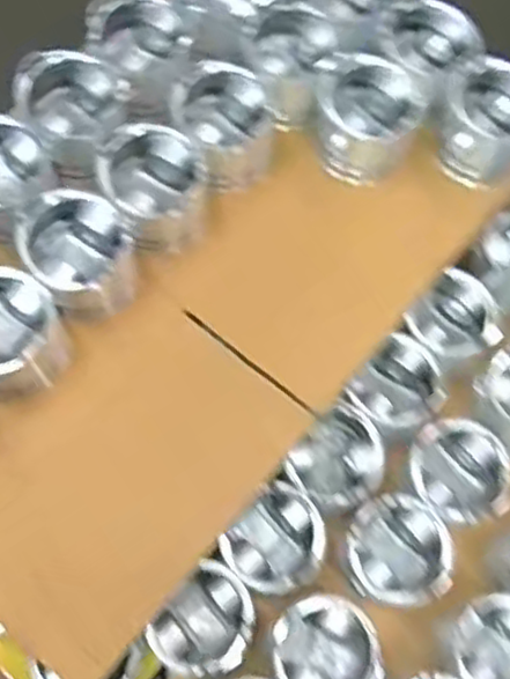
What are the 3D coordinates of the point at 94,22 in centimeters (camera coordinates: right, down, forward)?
(-14.9, -29.4, 76.3)

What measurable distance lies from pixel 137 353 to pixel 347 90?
33.0 cm

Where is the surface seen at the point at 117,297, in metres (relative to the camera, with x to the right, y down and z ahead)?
(-0.125, -0.037, 0.736)

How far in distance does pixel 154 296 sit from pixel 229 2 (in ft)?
1.007

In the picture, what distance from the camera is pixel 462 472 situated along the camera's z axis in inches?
29.84

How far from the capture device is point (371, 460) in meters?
0.748

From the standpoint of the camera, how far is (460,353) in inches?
31.13

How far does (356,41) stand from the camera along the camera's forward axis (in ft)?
2.621

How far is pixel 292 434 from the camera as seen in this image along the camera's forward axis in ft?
2.364

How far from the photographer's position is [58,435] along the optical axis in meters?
0.752

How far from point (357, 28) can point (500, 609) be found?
1.837ft

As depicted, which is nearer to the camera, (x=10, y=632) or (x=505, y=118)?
(x=10, y=632)

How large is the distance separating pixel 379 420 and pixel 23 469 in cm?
33.6

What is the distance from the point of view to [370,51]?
2.626 feet

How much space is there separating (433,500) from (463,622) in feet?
0.366

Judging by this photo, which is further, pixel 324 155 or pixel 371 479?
pixel 324 155

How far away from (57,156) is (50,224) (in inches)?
2.67

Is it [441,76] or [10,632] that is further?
[441,76]

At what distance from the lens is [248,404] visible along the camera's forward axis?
741 mm

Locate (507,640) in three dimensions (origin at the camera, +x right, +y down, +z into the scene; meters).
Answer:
(0.230, 0.275, 0.722)

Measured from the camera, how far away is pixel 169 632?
688 mm
